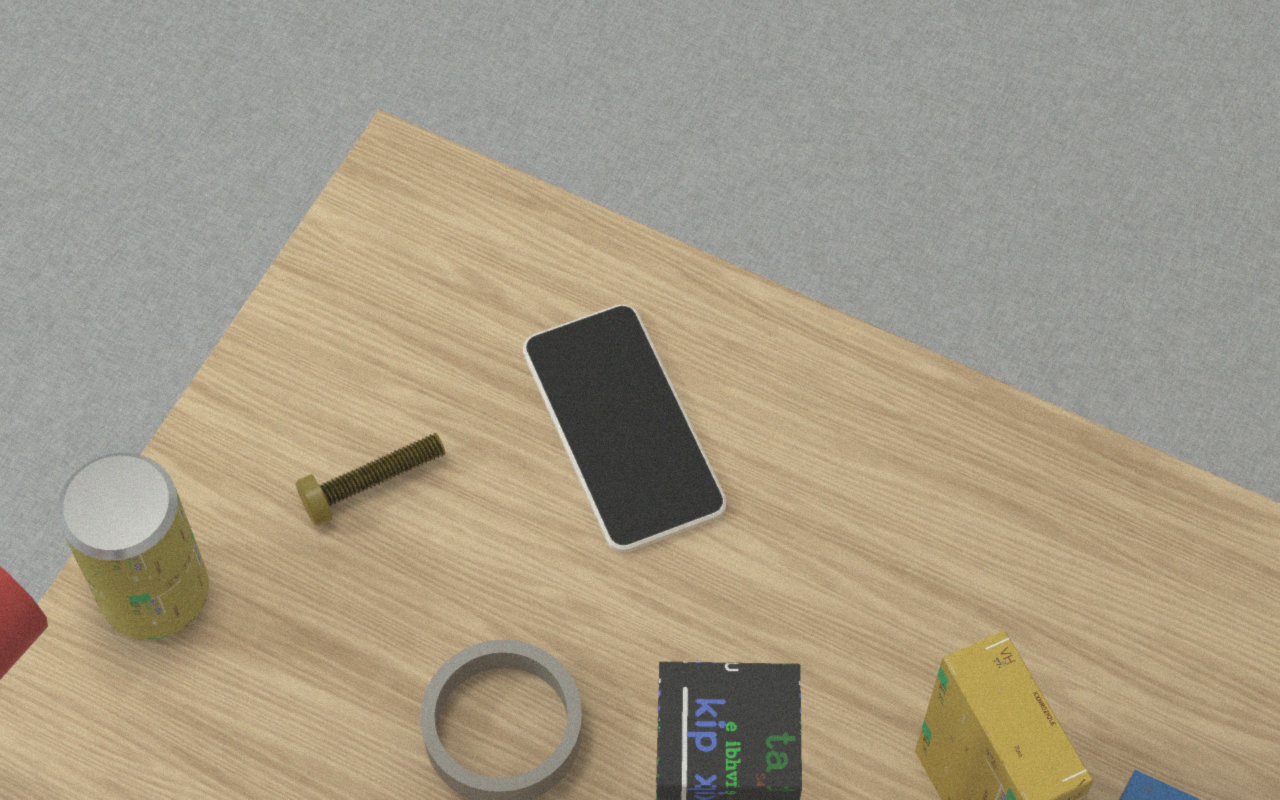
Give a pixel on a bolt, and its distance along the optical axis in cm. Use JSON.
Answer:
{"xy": [364, 477], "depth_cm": 145.7}

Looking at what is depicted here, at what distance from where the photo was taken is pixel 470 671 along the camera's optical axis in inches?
55.55

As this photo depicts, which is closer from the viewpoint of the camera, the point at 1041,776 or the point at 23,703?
the point at 1041,776

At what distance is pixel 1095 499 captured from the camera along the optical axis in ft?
4.83

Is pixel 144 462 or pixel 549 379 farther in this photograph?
pixel 549 379

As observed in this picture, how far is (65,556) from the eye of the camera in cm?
247.2

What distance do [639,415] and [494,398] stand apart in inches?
3.62

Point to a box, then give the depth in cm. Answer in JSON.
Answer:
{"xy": [729, 731], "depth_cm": 119.0}

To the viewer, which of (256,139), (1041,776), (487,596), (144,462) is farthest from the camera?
(256,139)

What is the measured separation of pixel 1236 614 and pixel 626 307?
1.370ft

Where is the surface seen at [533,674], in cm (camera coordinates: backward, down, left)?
(-141.8, 16.1, 6.2)

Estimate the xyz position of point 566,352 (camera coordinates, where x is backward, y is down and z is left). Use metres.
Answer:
(-1.512, -0.030, 0.046)

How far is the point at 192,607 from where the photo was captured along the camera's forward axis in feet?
4.65

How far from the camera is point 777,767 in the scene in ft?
3.88

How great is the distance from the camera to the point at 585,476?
147.1cm

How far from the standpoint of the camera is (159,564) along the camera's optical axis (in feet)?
4.42

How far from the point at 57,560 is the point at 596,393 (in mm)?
1138

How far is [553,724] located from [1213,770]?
1.251ft

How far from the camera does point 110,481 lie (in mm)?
1342
